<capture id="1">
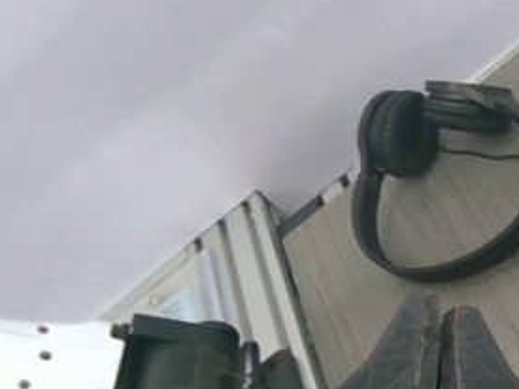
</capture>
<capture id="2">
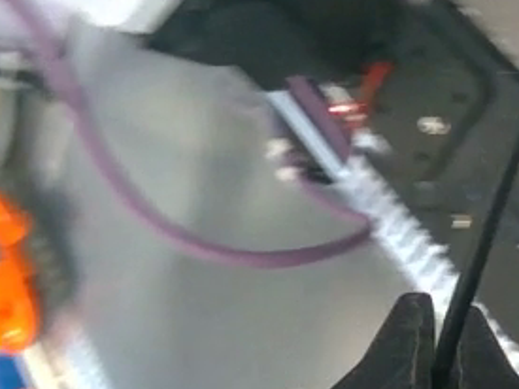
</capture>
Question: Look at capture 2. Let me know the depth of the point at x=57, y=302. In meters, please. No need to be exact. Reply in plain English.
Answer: Along the camera's viewing axis, the point at x=57, y=302 is 0.83 m out.

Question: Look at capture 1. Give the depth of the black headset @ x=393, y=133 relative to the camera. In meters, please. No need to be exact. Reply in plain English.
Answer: From the lens, the black headset @ x=393, y=133 is about 0.61 m away.

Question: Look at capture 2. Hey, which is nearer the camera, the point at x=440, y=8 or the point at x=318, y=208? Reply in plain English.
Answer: Looking at the point at x=440, y=8 and the point at x=318, y=208, what sits nearer the lens is the point at x=440, y=8.

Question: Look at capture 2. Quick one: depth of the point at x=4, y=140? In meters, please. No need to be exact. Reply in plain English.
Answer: The distance between the camera and the point at x=4, y=140 comes out to 0.86 m.

